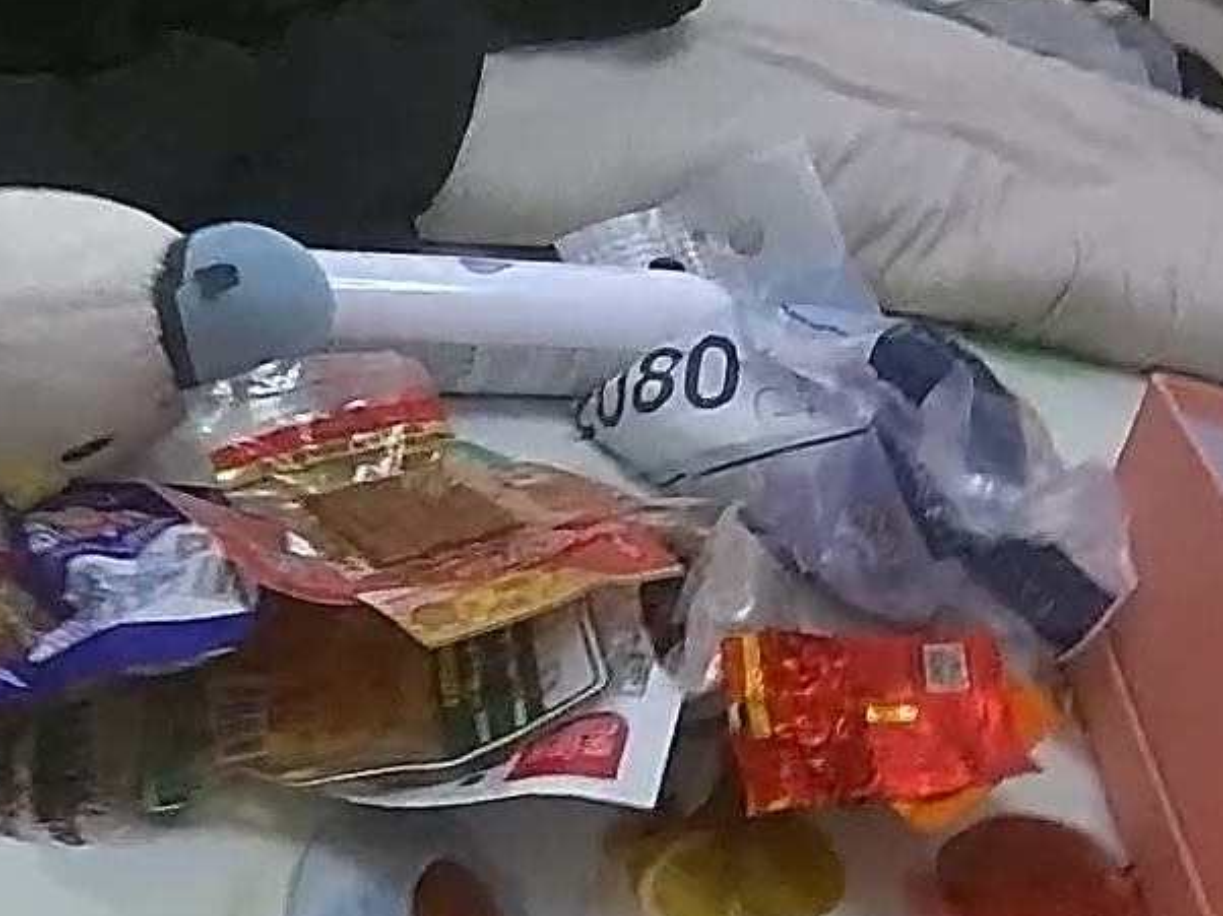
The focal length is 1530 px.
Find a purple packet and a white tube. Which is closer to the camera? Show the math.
Purple packet: pixel (124, 600), depth: about 42.9 cm
White tube: pixel (510, 313), depth: about 62.9 cm
Depths: 42.9 < 62.9
Answer: purple packet
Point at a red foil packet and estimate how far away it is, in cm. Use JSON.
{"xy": [862, 720], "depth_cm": 45.2}
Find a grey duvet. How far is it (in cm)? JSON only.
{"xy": [1055, 149], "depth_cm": 97.3}
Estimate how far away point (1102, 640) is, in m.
0.575
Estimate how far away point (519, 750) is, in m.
0.426
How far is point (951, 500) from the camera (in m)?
0.559
